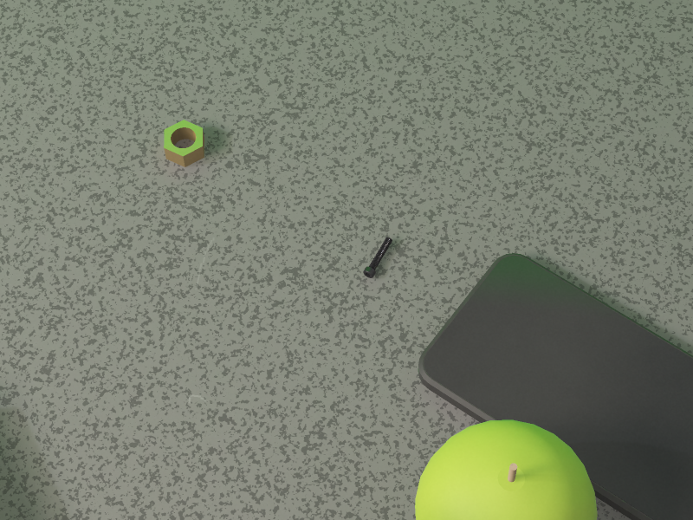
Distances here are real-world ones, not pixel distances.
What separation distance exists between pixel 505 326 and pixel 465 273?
0.107ft

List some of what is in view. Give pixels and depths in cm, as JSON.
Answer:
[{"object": "nut", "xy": [184, 133], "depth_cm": 66.2}]

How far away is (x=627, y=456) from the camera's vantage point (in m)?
0.580

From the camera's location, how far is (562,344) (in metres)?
0.603

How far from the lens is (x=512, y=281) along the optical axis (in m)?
0.618

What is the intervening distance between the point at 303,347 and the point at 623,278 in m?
0.130

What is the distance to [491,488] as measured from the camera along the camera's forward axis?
0.522m

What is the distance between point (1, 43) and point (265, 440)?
22.6 centimetres

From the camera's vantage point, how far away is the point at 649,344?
60.3 cm

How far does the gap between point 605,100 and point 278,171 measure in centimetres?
14.3

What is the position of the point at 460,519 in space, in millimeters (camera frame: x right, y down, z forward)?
(38, 86, 523)

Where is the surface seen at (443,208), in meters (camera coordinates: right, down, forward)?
(0.040, -0.021, 0.645)

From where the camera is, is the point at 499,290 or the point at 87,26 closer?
the point at 499,290

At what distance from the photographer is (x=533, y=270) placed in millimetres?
620

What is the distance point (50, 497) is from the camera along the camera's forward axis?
584 mm

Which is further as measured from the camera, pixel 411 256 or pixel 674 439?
pixel 411 256

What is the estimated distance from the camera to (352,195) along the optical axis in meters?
0.649

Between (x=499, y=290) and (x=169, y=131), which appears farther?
(x=169, y=131)
